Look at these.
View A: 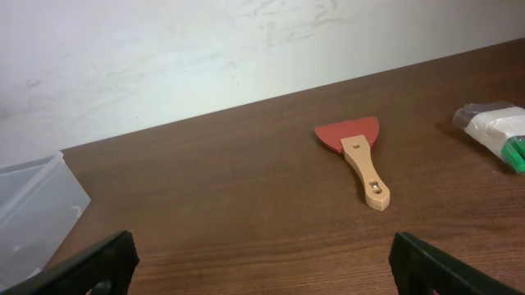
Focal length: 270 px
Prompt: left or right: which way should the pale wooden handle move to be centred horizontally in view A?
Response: left

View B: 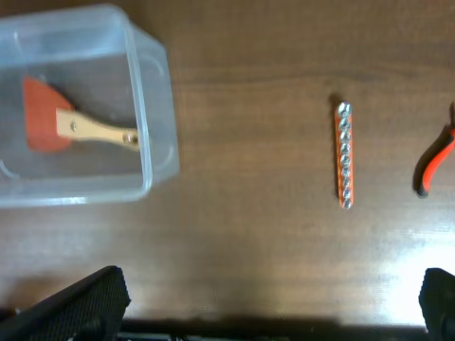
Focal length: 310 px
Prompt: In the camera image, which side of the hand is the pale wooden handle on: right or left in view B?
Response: left

